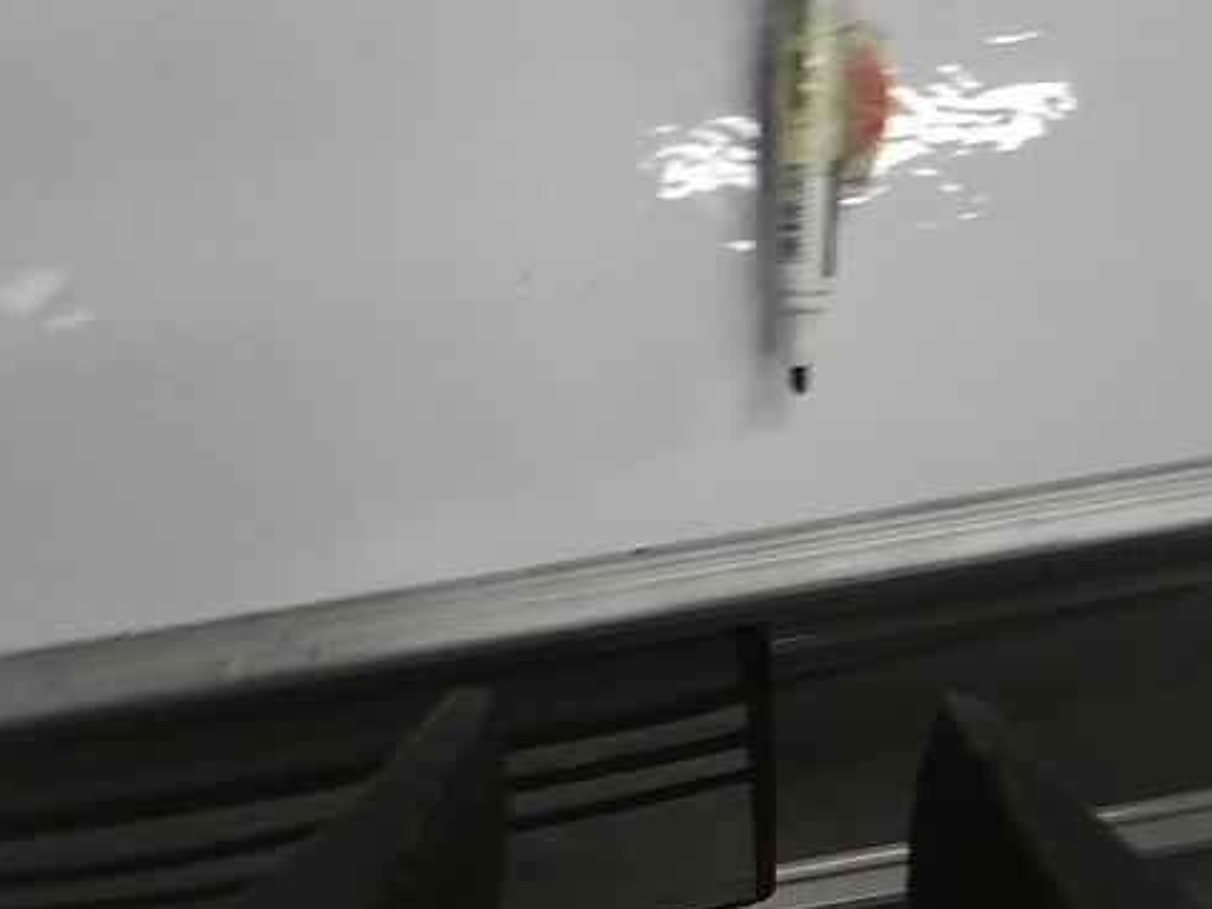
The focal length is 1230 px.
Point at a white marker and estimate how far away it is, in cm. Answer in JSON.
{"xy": [807, 78], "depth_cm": 28.8}
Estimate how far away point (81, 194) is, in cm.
29.9
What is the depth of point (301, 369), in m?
0.315
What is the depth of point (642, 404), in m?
0.328
